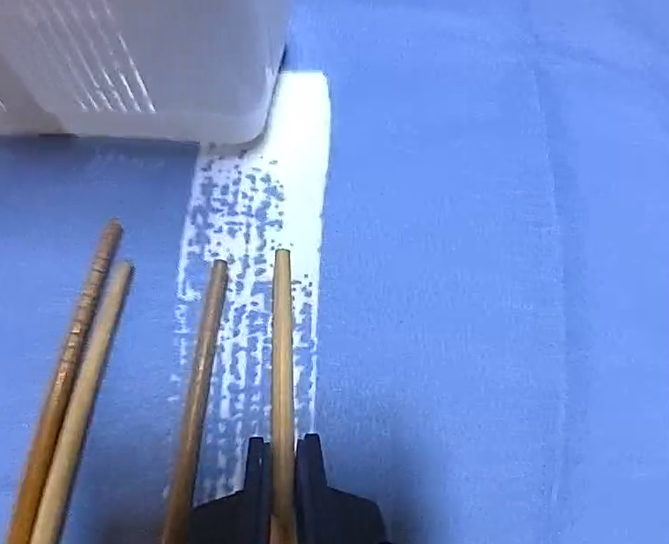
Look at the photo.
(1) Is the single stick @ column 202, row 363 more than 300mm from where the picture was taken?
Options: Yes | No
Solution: No
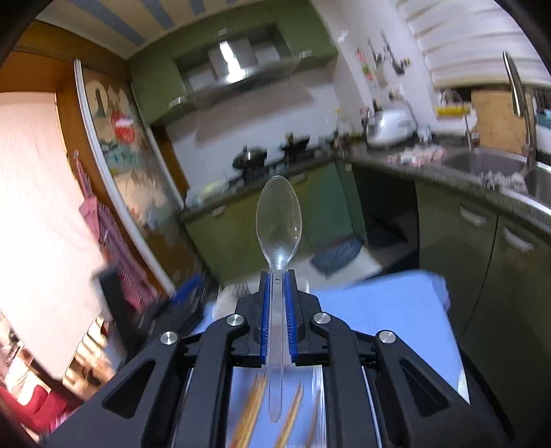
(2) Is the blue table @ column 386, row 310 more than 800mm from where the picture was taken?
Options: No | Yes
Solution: No
